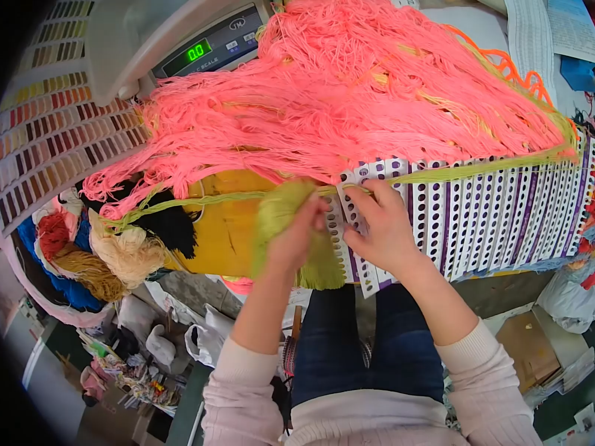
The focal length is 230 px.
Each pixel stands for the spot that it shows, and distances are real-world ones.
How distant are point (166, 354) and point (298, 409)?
1.51 metres

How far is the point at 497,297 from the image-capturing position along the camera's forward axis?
1030 mm

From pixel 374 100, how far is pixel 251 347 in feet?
1.07

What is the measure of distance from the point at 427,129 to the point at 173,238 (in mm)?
439

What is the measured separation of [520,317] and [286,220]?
2.02m

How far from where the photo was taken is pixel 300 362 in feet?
1.46

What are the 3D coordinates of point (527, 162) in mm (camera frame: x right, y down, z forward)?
(307, -83, 181)

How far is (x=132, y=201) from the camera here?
0.30 m

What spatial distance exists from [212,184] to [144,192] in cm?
12.4

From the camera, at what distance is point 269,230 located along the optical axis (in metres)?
0.27

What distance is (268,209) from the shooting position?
268 millimetres

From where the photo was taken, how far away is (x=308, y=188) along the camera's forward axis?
0.27 metres

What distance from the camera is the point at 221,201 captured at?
357 millimetres

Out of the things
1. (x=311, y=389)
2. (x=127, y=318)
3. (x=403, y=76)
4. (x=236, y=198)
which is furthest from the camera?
(x=127, y=318)

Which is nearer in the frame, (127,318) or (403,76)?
(403,76)

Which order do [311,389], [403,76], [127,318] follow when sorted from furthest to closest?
1. [127,318]
2. [311,389]
3. [403,76]

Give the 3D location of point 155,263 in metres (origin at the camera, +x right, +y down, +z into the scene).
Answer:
(-0.307, 0.085, 0.417)

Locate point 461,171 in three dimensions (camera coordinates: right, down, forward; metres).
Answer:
(0.194, -0.062, 0.218)

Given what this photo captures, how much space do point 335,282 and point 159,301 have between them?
1.89 m

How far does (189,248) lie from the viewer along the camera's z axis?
0.41m

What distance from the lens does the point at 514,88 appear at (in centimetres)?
16.1

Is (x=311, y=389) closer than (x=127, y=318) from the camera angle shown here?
Yes
